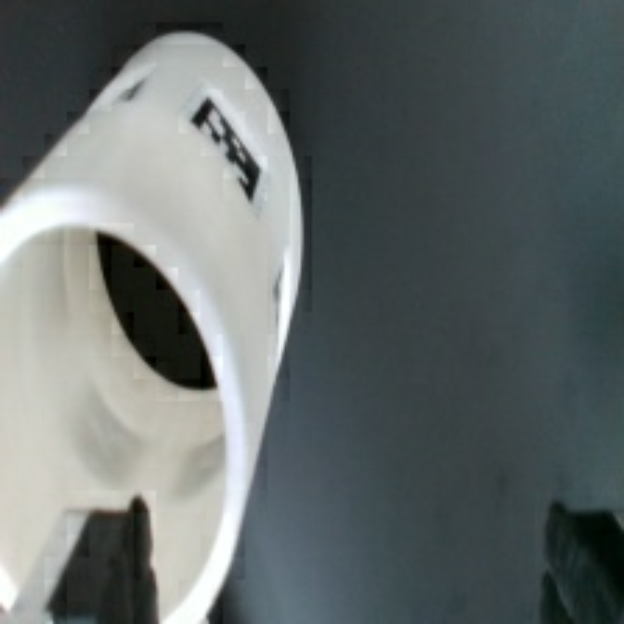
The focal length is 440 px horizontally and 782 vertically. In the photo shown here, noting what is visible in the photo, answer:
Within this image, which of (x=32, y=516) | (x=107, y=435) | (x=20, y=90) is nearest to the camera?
(x=32, y=516)

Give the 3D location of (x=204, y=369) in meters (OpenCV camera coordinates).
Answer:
(-0.049, 0.015, 0.194)

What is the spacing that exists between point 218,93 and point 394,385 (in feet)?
0.36

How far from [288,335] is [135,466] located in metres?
0.07

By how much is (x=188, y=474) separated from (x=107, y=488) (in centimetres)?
2.4

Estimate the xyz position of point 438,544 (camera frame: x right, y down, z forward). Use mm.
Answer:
(60, 66, 217)

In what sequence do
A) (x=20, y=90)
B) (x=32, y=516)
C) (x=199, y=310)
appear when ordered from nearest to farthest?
(x=199, y=310) → (x=32, y=516) → (x=20, y=90)

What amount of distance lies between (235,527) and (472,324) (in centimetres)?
13.7

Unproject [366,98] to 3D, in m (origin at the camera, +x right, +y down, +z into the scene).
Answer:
(0.020, -0.047, 0.178)

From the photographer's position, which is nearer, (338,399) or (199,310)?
(199,310)

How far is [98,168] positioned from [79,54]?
0.11 meters

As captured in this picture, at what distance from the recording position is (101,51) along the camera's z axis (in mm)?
170

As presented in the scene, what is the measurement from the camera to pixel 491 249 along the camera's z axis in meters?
0.19

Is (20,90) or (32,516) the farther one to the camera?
(20,90)

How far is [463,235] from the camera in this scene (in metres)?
0.19

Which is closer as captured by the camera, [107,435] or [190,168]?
[190,168]

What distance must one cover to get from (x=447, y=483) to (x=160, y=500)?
134mm

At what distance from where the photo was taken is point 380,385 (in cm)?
20.0

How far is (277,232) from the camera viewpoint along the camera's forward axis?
13.6cm

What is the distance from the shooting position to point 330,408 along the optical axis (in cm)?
20.1

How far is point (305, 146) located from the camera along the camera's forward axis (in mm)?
180

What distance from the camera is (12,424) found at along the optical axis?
113mm

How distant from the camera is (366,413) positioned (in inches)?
7.98
